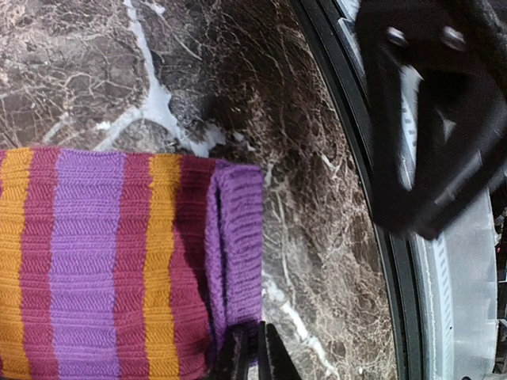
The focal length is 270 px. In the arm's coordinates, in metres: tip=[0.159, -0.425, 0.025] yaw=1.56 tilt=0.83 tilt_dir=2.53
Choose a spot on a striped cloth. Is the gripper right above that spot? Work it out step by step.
Striped cloth: at (131, 251)
Spot straight below the gripper: (239, 329)
Offset right in the image ≈ -0.044 m
Offset up in the image ≈ 0.032 m
Image right, in the arm's axes = (cos(yaw), sin(yaw)) = (cos(1.56), sin(1.56)) = (0.011, 1.000)
Image up, in the arm's axes = (-sin(yaw), cos(yaw)) = (-1.000, 0.011)
Move = offset right × image right + offset up × image up = -0.044 × (0.011, 1.000) + 0.032 × (-1.000, 0.011) = (-0.032, -0.044) m
Goal = tip + move = (0.159, -0.425) + (-0.032, -0.044) = (0.127, -0.469) m
Length of the move = √((-0.032)² + (-0.044)²) = 0.054 m
Lined up (within 0.02 m)? 0.054 ≥ 0.02, so no
